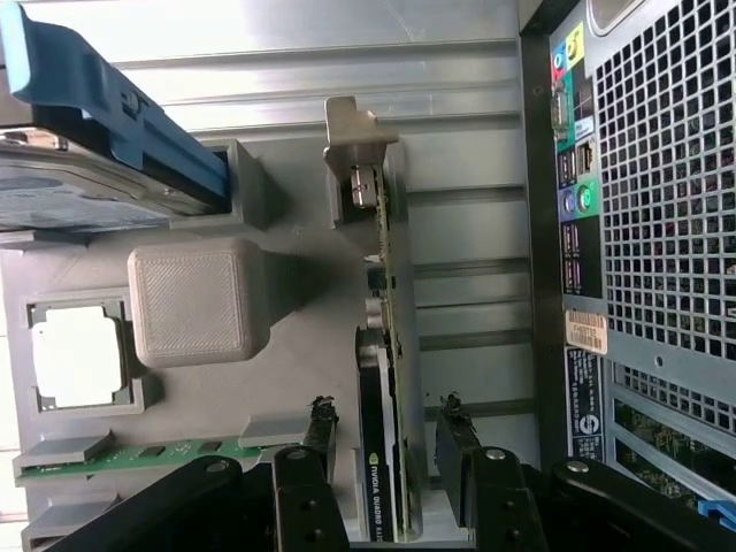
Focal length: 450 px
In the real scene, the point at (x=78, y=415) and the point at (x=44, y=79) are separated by 0.200m, point to point.
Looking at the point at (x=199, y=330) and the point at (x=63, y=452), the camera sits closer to the point at (x=199, y=330).
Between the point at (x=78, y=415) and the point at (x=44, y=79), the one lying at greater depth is the point at (x=78, y=415).
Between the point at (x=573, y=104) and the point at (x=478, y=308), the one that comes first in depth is the point at (x=573, y=104).
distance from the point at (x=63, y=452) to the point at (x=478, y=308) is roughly 0.222m
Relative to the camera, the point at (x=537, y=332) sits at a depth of 0.236m.
